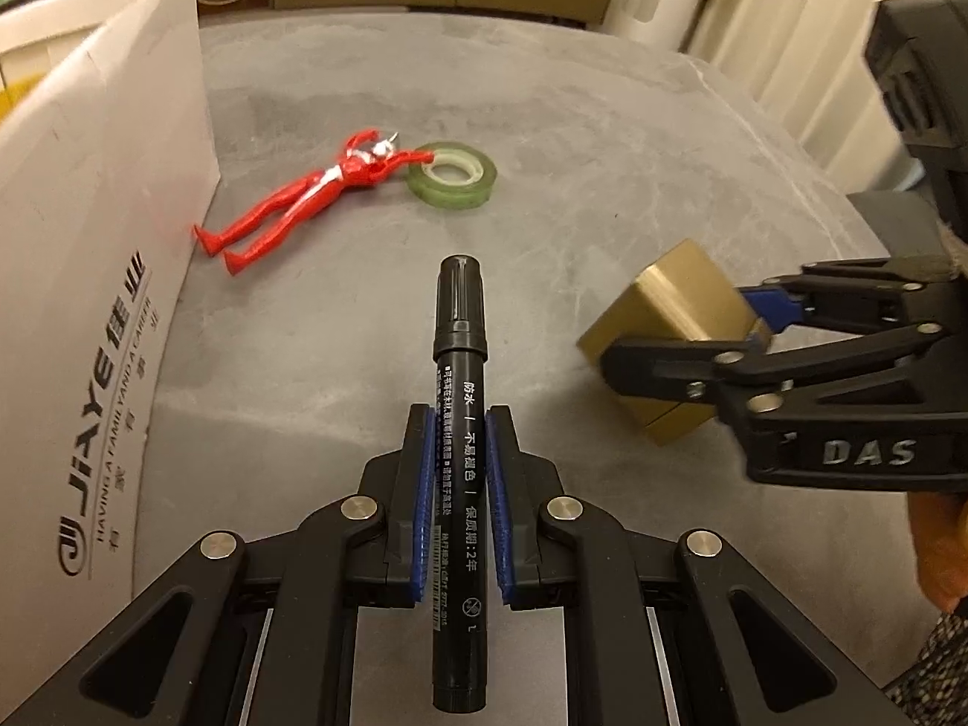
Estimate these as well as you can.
Would the lens need a longer focus distance for the black marker at <458, 590> than for the green tape roll at <437, 188>?
No.
With y measured upward from the image's bottom edge, is the y of the green tape roll at <437, 188> greater than the y of the black marker at <458, 590>?
Yes.
Reading the picture as a north-up map, is the black marker at <458, 590> further north than the green tape roll at <437, 188>?
No.
